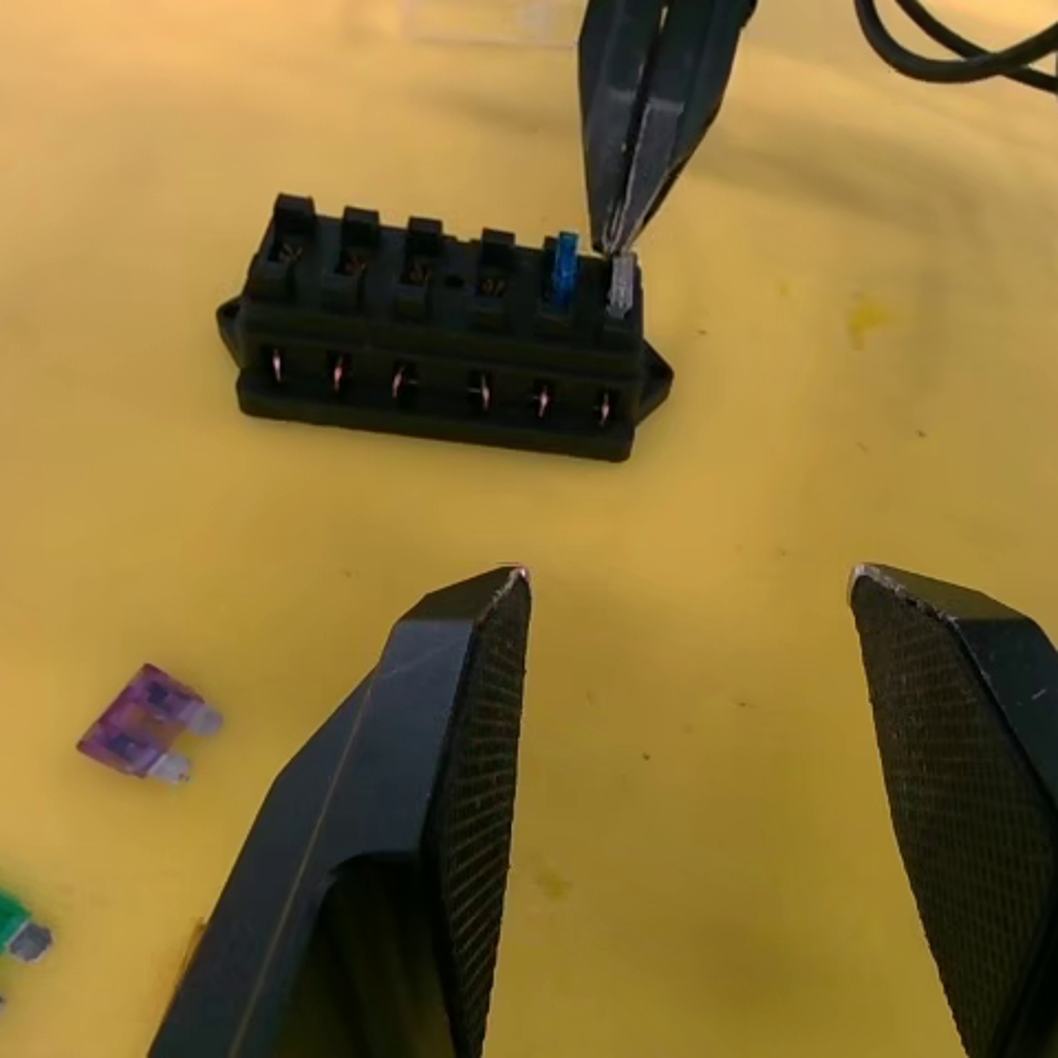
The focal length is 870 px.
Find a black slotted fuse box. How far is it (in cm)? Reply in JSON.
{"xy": [366, 325], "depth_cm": 18.8}
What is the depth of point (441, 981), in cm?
6.2
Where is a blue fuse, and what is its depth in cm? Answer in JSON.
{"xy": [567, 247], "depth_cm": 19.5}
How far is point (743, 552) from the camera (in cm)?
20.2
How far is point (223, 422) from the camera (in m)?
0.21
